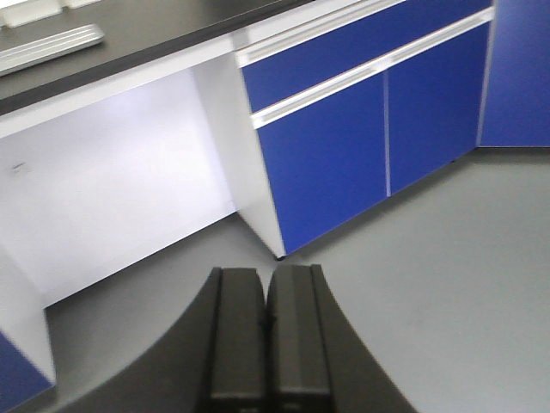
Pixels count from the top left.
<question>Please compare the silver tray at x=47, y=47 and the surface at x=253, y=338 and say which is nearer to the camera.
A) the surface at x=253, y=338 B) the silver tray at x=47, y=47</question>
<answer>A)</answer>
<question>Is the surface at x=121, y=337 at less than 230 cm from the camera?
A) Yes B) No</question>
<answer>A)</answer>
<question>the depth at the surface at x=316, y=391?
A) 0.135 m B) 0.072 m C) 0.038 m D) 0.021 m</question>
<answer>B)</answer>
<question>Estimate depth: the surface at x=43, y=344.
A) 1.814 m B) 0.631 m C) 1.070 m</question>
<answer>C)</answer>
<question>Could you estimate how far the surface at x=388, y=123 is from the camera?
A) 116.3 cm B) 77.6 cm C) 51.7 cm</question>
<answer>A)</answer>
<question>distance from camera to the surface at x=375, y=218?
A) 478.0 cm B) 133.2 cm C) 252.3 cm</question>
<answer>B)</answer>
